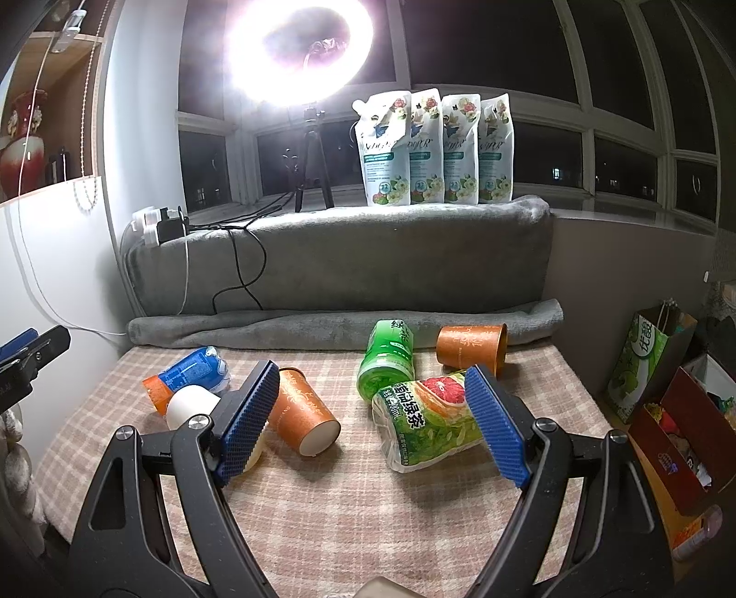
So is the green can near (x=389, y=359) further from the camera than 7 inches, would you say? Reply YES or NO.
YES
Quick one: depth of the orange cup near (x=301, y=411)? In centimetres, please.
About 24.6 centimetres
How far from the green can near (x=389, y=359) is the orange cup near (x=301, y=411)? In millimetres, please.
About 108 millimetres
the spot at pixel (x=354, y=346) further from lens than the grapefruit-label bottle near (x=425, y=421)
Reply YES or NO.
YES
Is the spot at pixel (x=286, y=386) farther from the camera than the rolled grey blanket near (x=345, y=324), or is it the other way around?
The rolled grey blanket near (x=345, y=324)
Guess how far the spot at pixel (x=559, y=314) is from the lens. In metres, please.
About 0.356 metres
